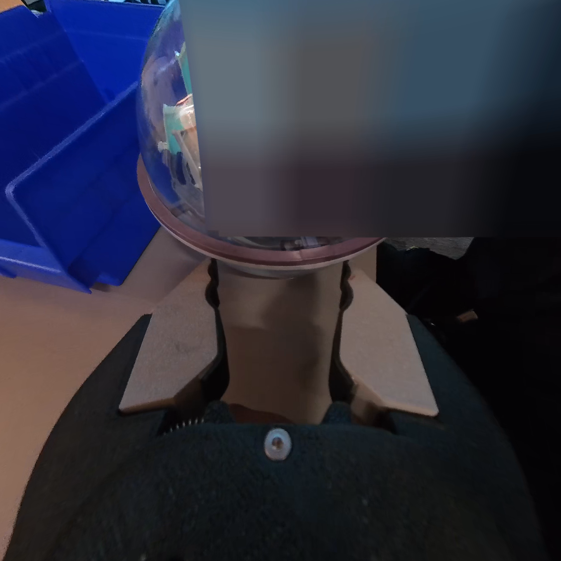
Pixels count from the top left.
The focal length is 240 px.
What's the distance from my viewpoint to the blue bin @ (76, 182)? Reply in plain English.
Approximately 5.2in.
What's the depth to the ball @ (170, 136)? Reply in plain English.
It's about 3.6in away.
How far is pixel (173, 123) from me, looking through this camera? Reply in plain English.
Somewhere near 3.5in.
Check: pixel (504, 394) nearer than 20in to camera? Yes or no?
Yes.
Which is the more faraway one, pixel (374, 325) or pixel (144, 41)? Reply in plain English.
That would be pixel (144, 41).
Depth to pixel (294, 247), please. Reply in plain English.
The camera is 3.8in from pixel (294, 247).
What's the camera's distance to pixel (23, 217)? Reply in plain English.
4.4in, roughly.
So how far is the blue bin @ (76, 182) from pixel (23, 217)? Reply in plain English.
About 1.3in.
